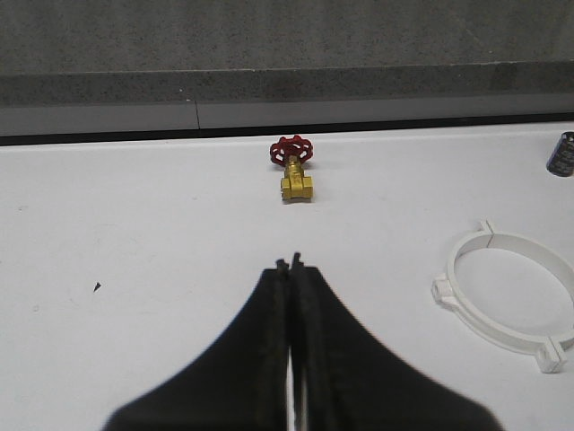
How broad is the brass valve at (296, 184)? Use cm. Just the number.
2.8
